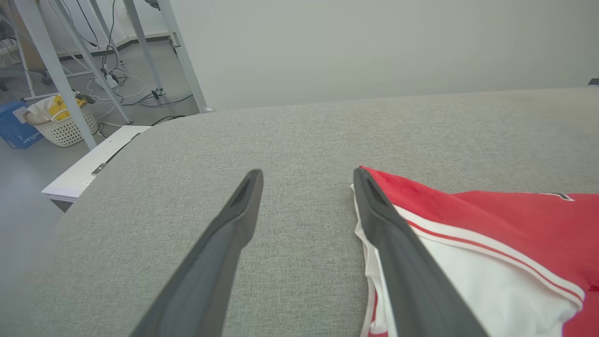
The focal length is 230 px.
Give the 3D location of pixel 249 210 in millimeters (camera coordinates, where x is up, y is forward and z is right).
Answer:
(-18, 82, -18)

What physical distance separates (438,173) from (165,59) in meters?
2.50

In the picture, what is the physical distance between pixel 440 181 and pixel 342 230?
0.409ft

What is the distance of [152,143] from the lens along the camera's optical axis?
15.08 inches

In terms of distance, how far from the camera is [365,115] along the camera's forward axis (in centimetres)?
36.9

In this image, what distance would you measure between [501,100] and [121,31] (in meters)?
3.34

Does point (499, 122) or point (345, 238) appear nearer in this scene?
point (345, 238)

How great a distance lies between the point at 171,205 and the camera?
0.26 m

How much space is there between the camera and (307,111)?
40.3 cm

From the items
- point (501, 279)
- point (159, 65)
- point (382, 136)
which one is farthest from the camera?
point (159, 65)

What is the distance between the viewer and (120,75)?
1797 mm

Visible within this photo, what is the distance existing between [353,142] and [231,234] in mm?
263

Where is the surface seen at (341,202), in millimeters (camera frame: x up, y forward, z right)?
(-46, 238, 44)

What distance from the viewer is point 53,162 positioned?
1093mm

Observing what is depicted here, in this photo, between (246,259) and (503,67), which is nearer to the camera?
(246,259)

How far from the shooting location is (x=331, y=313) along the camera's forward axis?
17.0cm

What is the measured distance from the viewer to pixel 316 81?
2.097 ft

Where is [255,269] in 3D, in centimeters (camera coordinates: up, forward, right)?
(-9.7, 19.9, -3.8)

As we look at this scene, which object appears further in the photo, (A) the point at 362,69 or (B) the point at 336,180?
(A) the point at 362,69

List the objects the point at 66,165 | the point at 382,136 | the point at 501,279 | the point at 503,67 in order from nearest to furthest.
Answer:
1. the point at 501,279
2. the point at 382,136
3. the point at 503,67
4. the point at 66,165

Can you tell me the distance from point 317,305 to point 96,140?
4.771 feet

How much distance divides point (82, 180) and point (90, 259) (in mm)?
571

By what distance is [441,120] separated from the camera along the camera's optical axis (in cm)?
33.7
